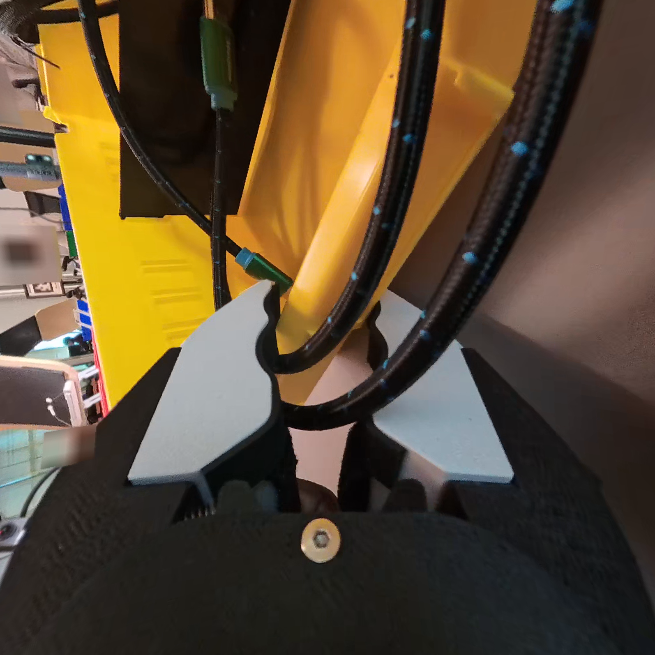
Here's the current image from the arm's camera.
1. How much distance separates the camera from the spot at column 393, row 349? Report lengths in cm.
Approximately 9.3 centimetres
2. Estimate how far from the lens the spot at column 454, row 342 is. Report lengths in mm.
Approximately 95 millimetres
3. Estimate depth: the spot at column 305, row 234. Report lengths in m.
Approximately 0.178 metres
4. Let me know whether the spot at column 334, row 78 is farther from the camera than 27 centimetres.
No
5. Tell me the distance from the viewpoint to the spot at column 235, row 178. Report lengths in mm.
Approximately 199 millimetres
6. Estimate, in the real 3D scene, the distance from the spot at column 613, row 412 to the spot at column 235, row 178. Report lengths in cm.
Approximately 20.6 centimetres
